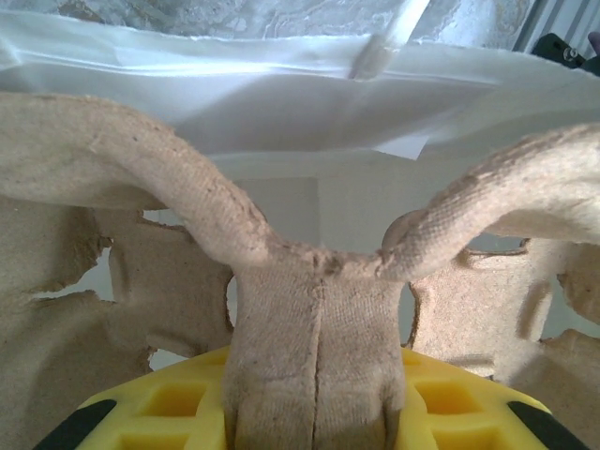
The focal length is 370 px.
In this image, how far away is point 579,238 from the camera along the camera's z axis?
8.2 cm

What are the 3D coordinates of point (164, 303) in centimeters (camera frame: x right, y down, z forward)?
(-3.8, 2.1, 10.1)

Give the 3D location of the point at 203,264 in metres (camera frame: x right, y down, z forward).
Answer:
(-0.026, 0.010, 0.094)

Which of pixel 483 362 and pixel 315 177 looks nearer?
pixel 483 362

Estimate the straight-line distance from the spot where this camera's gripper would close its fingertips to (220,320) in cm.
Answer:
2.5

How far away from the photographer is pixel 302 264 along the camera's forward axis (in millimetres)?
63

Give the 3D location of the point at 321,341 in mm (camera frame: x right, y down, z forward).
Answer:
(3, 19, 61)

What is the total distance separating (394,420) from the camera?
60 mm

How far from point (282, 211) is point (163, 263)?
24.2 centimetres

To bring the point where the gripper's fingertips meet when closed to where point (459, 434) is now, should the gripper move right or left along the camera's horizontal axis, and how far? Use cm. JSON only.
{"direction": "right", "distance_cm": 2.3}

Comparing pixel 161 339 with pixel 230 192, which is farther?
pixel 161 339

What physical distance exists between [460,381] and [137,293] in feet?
0.279

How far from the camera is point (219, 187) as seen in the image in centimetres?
6.0

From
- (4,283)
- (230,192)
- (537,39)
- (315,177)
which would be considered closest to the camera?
(230,192)

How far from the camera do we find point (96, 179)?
74mm

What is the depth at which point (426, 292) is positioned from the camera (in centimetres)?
9.4

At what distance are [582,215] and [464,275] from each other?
31mm

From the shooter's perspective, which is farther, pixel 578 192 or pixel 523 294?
pixel 523 294

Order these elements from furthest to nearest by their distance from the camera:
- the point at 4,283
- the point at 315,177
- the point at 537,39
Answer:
the point at 537,39, the point at 315,177, the point at 4,283

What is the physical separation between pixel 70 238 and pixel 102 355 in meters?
0.036

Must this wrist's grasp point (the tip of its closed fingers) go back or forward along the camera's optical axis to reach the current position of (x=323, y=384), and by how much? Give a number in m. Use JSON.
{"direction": "back", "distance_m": 0.035}

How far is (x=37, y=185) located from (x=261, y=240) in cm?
5.0

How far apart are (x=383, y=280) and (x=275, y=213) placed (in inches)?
10.89

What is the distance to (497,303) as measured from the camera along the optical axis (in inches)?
3.99

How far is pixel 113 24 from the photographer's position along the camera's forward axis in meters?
0.290

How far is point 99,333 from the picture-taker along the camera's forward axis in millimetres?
107

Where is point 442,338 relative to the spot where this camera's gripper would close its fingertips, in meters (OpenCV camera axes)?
(0.036, -0.004, 0.007)
